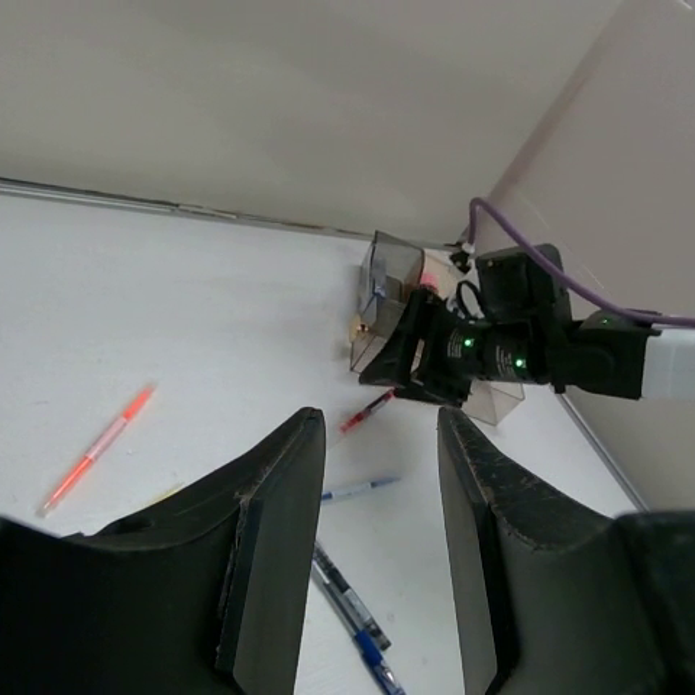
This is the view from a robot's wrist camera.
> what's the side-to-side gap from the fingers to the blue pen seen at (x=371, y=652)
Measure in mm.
Centering the tool tip on the blue pen seen at (x=371, y=652) calls for a sideways translation of 19 millimetres left.
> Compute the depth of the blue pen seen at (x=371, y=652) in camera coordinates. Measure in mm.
From where the picture was taken, the blue pen seen at (x=371, y=652) is about 464 millimetres away.
